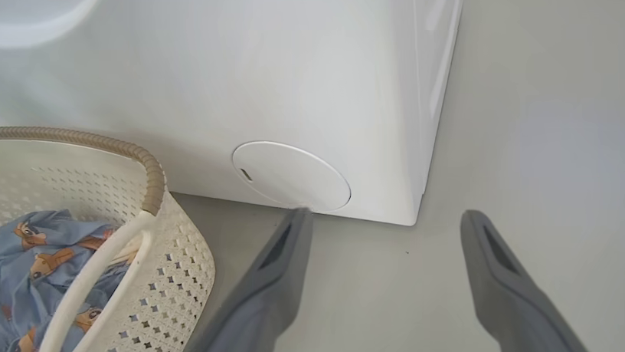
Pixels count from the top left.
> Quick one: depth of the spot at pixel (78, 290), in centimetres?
23.3 cm
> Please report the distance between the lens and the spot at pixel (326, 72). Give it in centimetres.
20.6 cm
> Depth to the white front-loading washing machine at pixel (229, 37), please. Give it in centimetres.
21.1 cm
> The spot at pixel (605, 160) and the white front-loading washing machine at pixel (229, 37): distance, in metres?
0.368 m
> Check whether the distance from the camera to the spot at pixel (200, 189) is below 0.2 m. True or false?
False
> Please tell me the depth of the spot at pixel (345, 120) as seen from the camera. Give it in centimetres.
23.6 cm
